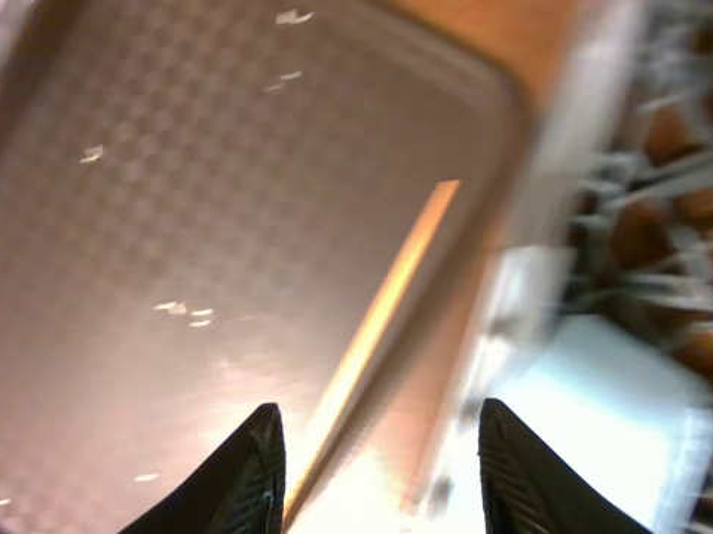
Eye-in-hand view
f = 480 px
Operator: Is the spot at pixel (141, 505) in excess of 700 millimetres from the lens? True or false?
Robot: false
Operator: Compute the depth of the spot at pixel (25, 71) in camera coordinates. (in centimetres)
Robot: 31.0
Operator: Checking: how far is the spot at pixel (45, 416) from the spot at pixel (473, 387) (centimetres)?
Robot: 26.9
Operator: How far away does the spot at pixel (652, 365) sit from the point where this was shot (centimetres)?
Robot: 17.1
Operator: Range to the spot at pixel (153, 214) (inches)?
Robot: 11.8
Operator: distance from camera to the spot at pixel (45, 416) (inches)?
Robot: 12.3
